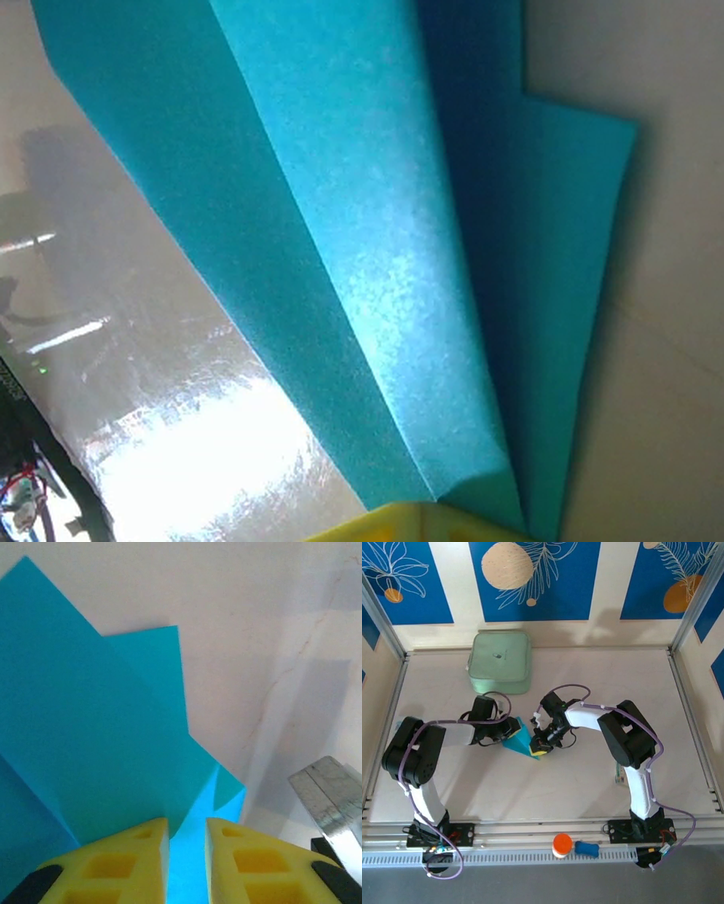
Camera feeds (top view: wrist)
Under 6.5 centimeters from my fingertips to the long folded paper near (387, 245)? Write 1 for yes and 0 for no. 1
